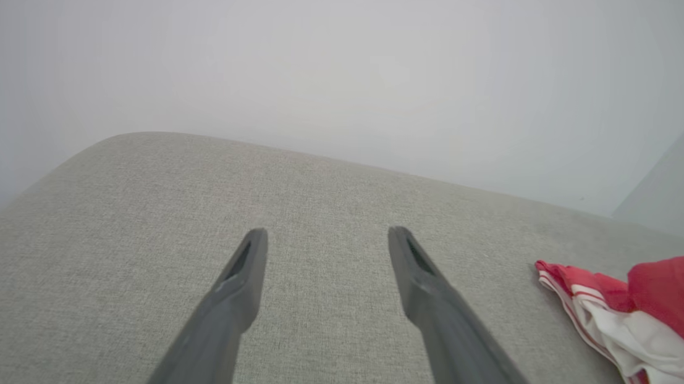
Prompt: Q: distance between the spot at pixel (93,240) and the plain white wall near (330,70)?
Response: 40.0 cm

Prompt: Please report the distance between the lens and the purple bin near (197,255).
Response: can't see any purple bin

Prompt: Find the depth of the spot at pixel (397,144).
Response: 57.5 cm

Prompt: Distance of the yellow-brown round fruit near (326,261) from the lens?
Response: not in frame

